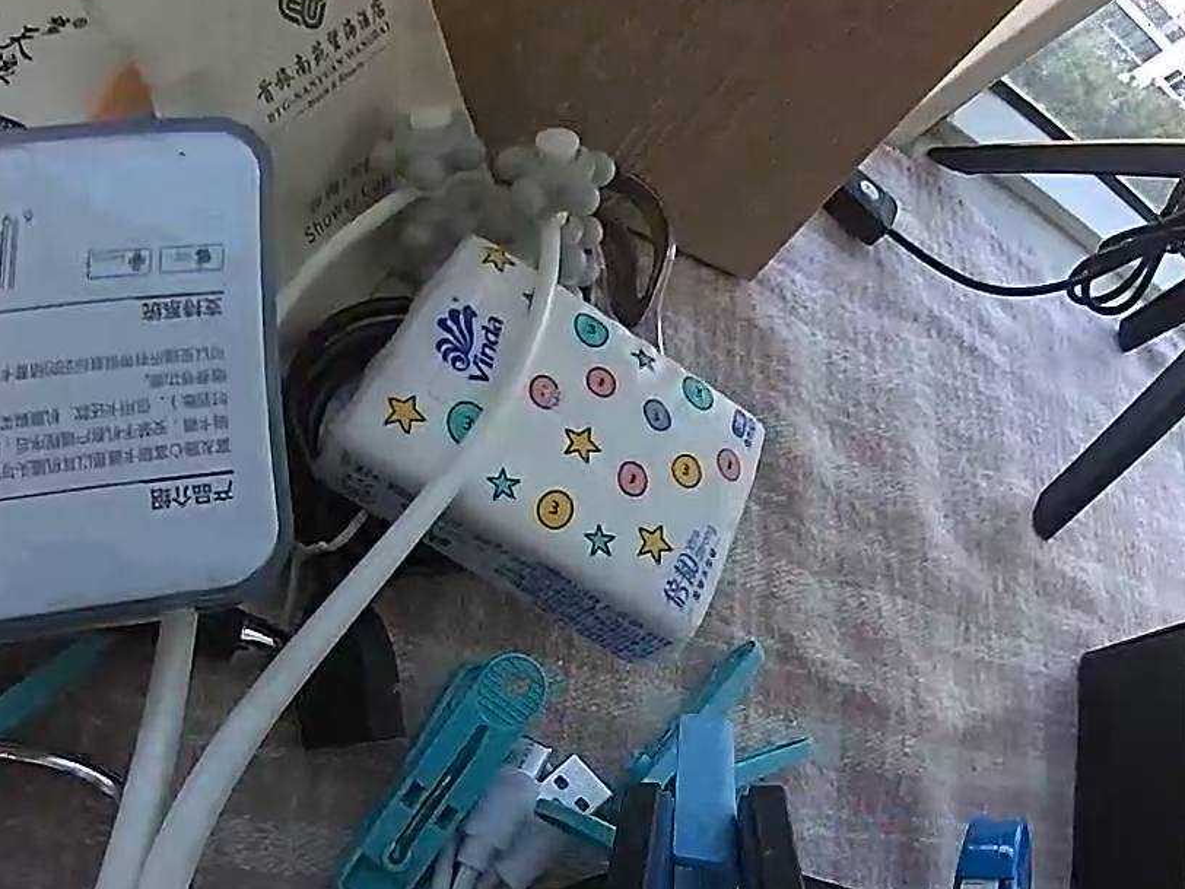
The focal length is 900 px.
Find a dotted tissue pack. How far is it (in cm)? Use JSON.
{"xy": [604, 504], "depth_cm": 15.6}
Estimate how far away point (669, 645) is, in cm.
16.4
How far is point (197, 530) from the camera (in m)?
0.099
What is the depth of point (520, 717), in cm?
15.4
